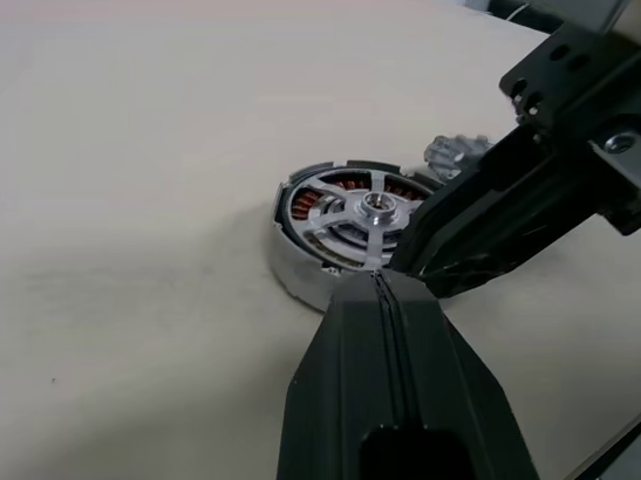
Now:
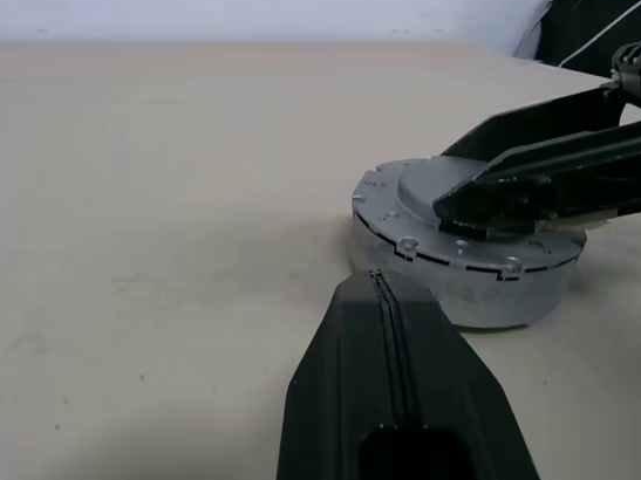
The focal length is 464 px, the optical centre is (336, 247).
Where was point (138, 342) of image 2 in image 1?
[46, 337]
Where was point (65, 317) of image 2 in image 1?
out of view
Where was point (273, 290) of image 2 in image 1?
[182, 279]
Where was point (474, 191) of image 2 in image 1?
moved
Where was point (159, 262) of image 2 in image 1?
[71, 253]
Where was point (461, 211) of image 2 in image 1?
moved
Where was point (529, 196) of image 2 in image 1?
moved
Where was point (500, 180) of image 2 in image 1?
moved
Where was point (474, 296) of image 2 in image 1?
hidden
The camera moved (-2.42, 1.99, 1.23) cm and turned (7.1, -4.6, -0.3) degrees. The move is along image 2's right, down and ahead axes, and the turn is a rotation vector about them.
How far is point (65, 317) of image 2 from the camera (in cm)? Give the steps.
Same point in image 1: out of view, so can't triangulate
Depth: about 15.5 cm
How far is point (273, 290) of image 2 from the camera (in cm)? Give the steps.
Same point in image 1: (182, 279)
Lens distortion: small
Corrected for the turn = (182, 279) rotated by (-7.1, 4.6, 0.3) degrees = (220, 335)
Disparity in x = 220 - 273 = -53 px
Pixels from centre = 220 - 336 = -116 px
Depth = (focal length * move right - pixels from centre * move ahead) / disparity = (464 * (-2.42) - (-116) * 1.23) / (-53) = (-1122.88 - (-142.68)) / (-53) = -980.2 / (-53) = 18.5 cm
